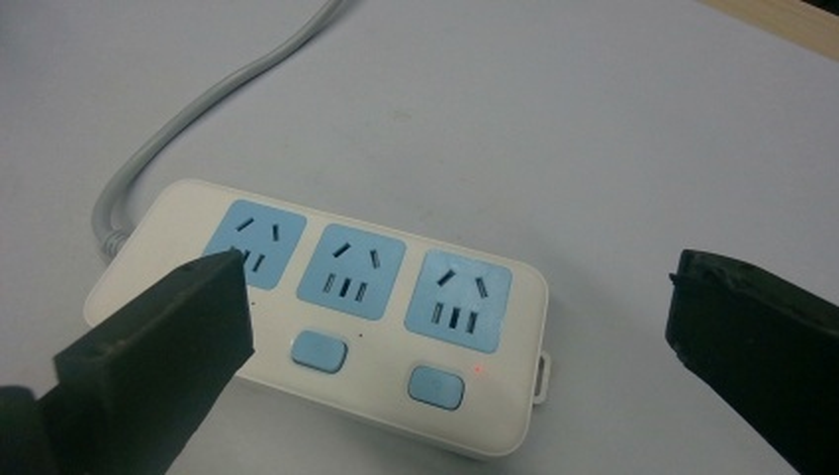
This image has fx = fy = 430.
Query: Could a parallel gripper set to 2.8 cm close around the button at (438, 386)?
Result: yes
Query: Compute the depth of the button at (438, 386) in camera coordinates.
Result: It's roughly 143 mm from the lens.
